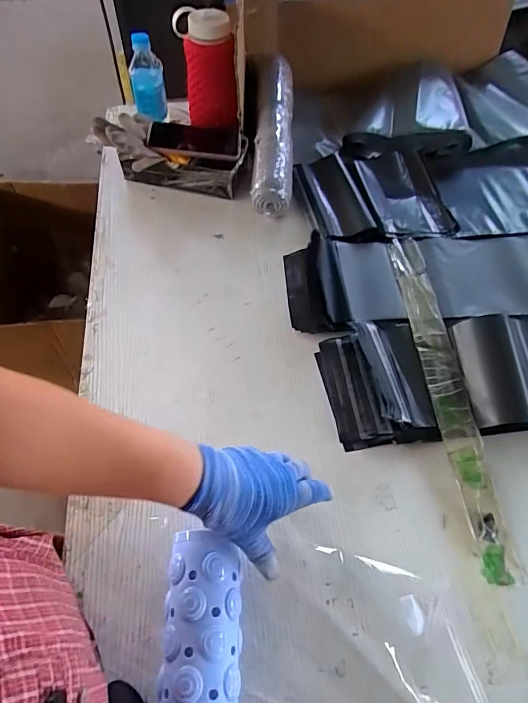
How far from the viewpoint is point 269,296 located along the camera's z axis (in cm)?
64.2

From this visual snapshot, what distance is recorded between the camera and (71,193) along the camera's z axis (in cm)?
109.6

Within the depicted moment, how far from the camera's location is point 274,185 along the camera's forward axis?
675mm

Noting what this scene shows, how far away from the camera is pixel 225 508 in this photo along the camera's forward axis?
1.169 feet

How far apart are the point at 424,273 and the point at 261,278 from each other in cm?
24.0

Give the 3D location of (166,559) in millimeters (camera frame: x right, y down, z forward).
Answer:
(-107, 227, 455)

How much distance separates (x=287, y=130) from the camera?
2.471ft

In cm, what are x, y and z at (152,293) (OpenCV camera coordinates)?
(-17.4, -9.0, 64.9)

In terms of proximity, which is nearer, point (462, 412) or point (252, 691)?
point (252, 691)

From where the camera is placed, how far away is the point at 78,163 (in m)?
1.931

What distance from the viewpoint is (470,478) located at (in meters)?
0.502

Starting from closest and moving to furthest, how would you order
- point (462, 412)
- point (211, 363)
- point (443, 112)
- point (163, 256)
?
point (462, 412) → point (211, 363) → point (163, 256) → point (443, 112)

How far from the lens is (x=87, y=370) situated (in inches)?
22.51

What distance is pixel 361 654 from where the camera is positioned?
416 millimetres

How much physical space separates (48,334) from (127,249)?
344 millimetres

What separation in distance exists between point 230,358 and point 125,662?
1.185 ft

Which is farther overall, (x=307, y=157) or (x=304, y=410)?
(x=307, y=157)

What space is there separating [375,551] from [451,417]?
186mm

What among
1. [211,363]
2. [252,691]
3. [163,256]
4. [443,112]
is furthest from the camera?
[443,112]

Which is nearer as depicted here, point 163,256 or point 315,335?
point 315,335

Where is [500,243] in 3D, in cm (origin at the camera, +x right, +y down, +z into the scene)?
(35.4, -16.2, 66.0)

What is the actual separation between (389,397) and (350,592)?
21.4 centimetres

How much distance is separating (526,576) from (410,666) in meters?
0.155
